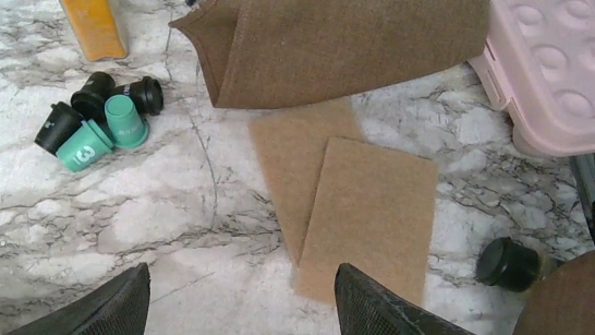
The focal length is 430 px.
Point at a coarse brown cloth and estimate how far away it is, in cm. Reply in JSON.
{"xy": [288, 33], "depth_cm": 36.3}
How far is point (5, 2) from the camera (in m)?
0.462
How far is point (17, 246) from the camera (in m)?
0.363
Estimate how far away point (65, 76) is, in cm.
42.7
